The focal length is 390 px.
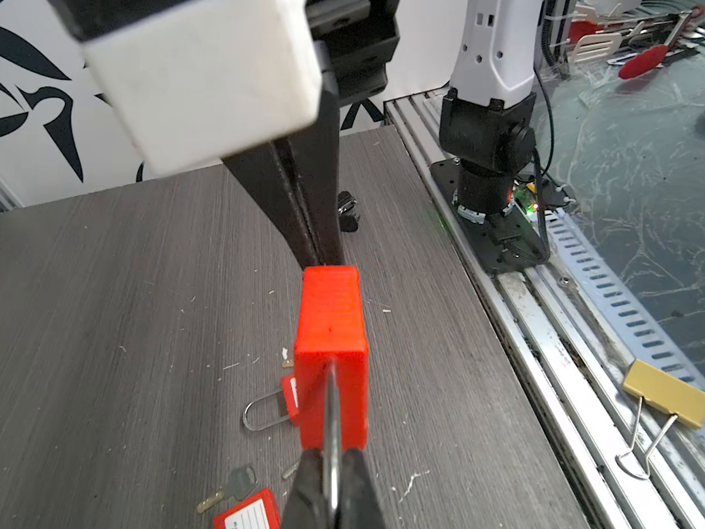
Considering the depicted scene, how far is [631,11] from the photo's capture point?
0.81 metres

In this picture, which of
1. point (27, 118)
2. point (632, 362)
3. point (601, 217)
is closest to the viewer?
point (632, 362)

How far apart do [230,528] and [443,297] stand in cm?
27.7

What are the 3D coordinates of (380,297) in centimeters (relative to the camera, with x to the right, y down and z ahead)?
(3.0, 3.4, 43.2)

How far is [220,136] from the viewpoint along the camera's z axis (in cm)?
6.0

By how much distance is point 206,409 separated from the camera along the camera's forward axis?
1.204 feet

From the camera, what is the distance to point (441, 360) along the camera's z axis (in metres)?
0.38

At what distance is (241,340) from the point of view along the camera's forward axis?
413mm

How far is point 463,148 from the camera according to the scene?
1.322 feet

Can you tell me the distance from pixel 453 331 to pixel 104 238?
515 mm

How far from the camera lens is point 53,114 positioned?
610 mm

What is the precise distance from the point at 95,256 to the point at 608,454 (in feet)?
2.06

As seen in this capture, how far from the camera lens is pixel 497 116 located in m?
0.37

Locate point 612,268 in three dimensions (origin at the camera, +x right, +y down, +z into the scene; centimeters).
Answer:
(26.8, 0.3, 41.8)

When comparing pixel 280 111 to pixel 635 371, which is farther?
pixel 635 371

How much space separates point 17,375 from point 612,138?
2.638 feet

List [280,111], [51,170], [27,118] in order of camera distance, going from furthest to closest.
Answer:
1. [51,170]
2. [27,118]
3. [280,111]

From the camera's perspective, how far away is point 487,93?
0.36 meters

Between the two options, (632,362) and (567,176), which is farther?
(567,176)

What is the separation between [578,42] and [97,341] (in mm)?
868

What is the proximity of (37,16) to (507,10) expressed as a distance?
633 mm

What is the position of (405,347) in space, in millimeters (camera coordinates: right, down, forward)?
(52, 77, 390)

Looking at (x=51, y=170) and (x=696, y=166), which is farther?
(x=51, y=170)
